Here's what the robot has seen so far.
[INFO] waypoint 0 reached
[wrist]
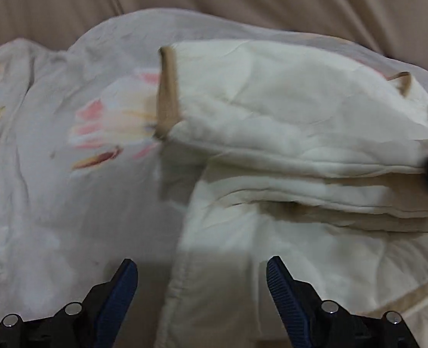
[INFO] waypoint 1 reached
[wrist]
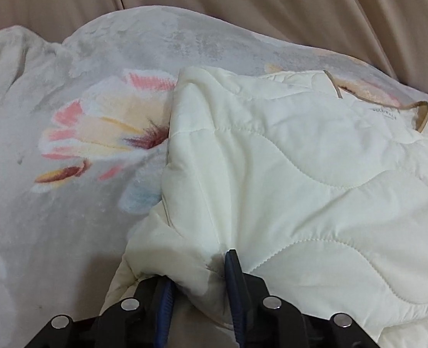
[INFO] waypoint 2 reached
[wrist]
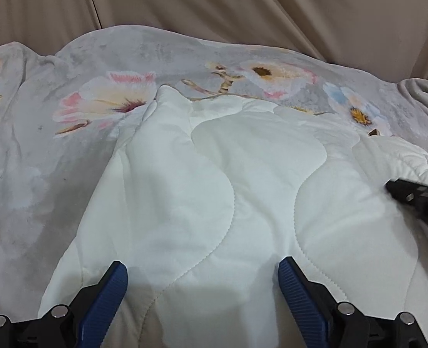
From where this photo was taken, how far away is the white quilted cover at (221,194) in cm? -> 13.6
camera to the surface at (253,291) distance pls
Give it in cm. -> 10.4
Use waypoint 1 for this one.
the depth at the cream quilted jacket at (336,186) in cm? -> 13.8
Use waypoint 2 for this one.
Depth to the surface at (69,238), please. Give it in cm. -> 16.1
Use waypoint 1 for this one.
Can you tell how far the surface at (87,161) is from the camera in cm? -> 18.8
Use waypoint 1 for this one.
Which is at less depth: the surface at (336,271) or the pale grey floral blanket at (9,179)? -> surface at (336,271)
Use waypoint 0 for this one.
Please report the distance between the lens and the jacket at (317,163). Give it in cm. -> 12.1
